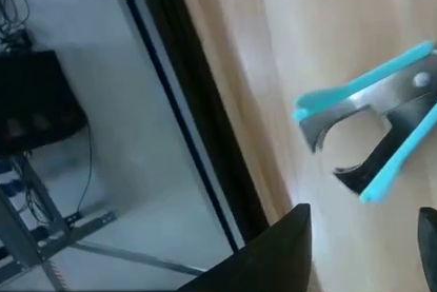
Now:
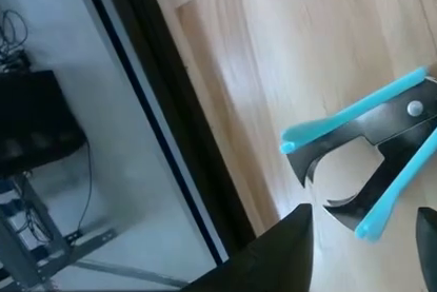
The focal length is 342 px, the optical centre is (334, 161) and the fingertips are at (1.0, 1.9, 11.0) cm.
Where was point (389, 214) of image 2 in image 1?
[391, 181]
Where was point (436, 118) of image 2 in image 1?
out of view
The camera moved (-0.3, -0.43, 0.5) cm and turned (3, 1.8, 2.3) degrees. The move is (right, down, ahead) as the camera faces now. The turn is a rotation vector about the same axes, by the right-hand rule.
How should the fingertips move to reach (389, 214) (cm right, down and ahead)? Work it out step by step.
Same point in image 1: (391, 181)
Lens distortion: small
Corrected for the turn = (391, 181) rotated by (-3, -1.8, -2.3) degrees = (381, 197)
Disparity in y = 197 - 214 = -17 px
Pixels from centre = 197 - 161 = 36 px
Depth = (focal length · move down - pixels from centre · move ahead) / disparity = (342 · (-0.43) - 36 · 0.5) / (-17) = (-147.06 - 18) / (-17) = -165.06 / (-17) = 9.7 cm
Right of the camera = (x - centre x) · depth / focal length = (389 - 334) · 9.7 / 342 = 1.6 cm
Down from the camera = (y - centre y) · depth / focal length = (214 - 161) · 9.7 / 342 = 1.5 cm
From the fingertips = (right, down, depth) - fingertips = (1.6, 1.5, 9.7) - (1.0, 1.9, 11.0) = (0.6, -0.4, -1.3) cm
Is that point where the fingertips would close? yes
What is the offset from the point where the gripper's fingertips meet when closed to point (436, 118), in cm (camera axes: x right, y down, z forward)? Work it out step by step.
Same point in image 1: out of view, so can't triangulate
Depth by eye ≈ 10.1 cm
Right of the camera = (x - centre x) · depth / focal length = (436 - 334) · 10.1 / 342 = 3.0 cm
Down from the camera = (y - centre y) · depth / focal length = (118 - 161) · 10.1 / 342 = -1.3 cm
From the fingertips = (right, down, depth) - fingertips = (3.0, -1.3, 10.1) - (1.0, 1.9, 11.0) = (2.0, -3.2, -0.9) cm
Is that point where the fingertips would close? no
